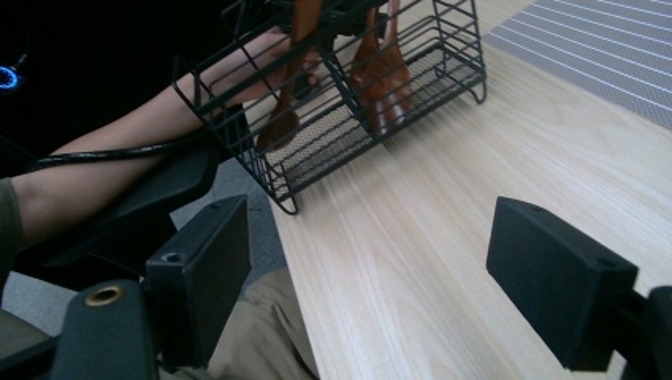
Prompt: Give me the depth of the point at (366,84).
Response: 26.6 centimetres.

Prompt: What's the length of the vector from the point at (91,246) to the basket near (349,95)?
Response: 35.5 centimetres.

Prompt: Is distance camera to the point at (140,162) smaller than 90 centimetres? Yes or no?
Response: Yes.

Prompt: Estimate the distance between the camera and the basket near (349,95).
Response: 27.6 centimetres.

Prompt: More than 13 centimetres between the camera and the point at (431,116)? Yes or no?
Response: Yes.

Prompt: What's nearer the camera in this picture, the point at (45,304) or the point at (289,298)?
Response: The point at (289,298).

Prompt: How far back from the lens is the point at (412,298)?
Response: 22.1 centimetres.

